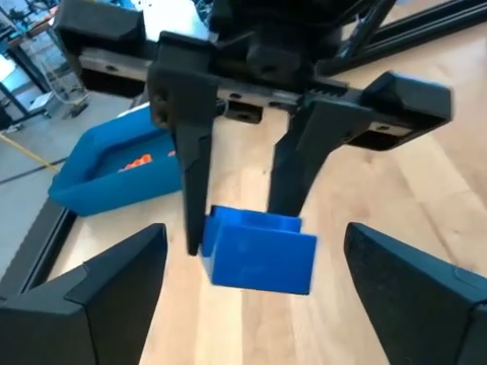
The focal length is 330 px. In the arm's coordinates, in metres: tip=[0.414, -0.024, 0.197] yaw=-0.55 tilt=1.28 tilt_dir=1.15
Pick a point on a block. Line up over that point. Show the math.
Block: at (260, 251)
Spot straight below the gripper: (256, 243)
Gap right in the image ≈ 0.002 m
Gap up in the image ≈ -0.005 m
Image right, in the arm's axes = (cos(yaw), sin(yaw)) = (cos(-0.55), sin(-0.55)) = (0.853, -0.523)
Image up, in the arm's axes = (-sin(yaw), cos(yaw)) = (0.523, 0.853)
Move = gap right × image right + gap up × image up = 0.002 × (0.853, -0.523) + (-0.005) × (0.523, 0.853) = (-0.001, -0.005) m
Target = tip + move = (0.414, -0.024) + (-0.001, -0.005) = (0.413, -0.029) m
Length of the move = √((-0.001)² + (-0.005)²) = 0.005 m
Lined up to begin with (within 0.02 m)? 0.005 < 0.02, so yes
